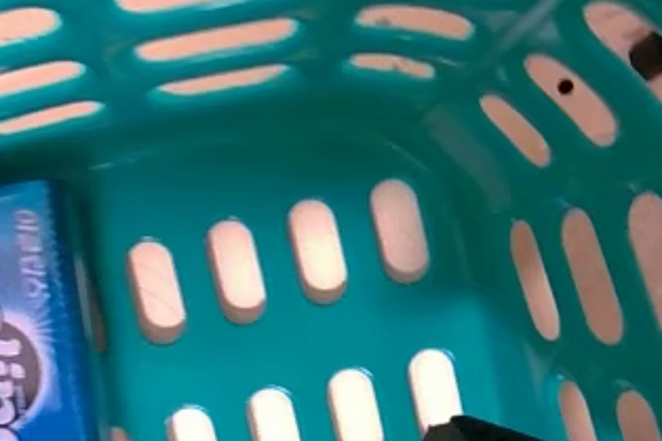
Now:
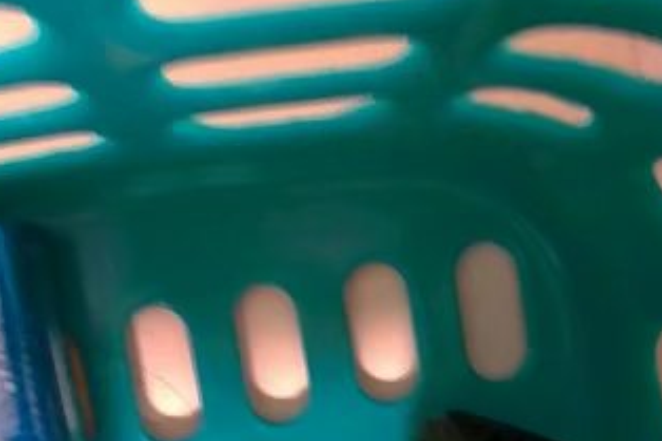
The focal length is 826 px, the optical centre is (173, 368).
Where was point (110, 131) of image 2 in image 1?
[107, 100]
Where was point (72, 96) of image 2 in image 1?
[80, 71]
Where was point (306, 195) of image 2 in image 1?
[255, 151]
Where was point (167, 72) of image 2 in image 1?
[140, 51]
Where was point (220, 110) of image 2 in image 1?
[179, 81]
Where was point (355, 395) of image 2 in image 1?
[301, 301]
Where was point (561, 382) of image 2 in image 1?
[456, 283]
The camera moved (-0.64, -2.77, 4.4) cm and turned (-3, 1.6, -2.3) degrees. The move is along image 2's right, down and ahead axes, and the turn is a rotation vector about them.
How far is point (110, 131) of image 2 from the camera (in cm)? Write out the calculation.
Same point in image 1: (107, 100)
Lens distortion: small
Corrected for the turn = (107, 100) rotated by (3, -1.6, 2.3) degrees = (94, 48)
Disparity in y = 48 - 131 = -83 px
Pixels from centre = 48 - 368 = -320 px
Depth = (focal length * move down - pixels from centre * move ahead) / disparity = (826 * (-2.77) - (-320) * 4.4) / (-83) = (-2288.02 - (-1408)) / (-83) = -880.02 / (-83) = 10.6 cm
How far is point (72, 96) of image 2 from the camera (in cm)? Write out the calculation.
Same point in image 1: (80, 71)
Lens distortion: small
Corrected for the turn = (80, 71) rotated by (3, -1.6, 2.3) degrees = (68, 16)
Disparity in y = 16 - 96 = -80 px
Pixels from centre = 16 - 368 = -352 px
Depth = (focal length * move down - pixels from centre * move ahead) / disparity = (826 * (-2.77) - (-352) * 4.4) / (-80) = (-2288.02 - (-1548.8)) / (-80) = -739.22 / (-80) = 9.2 cm
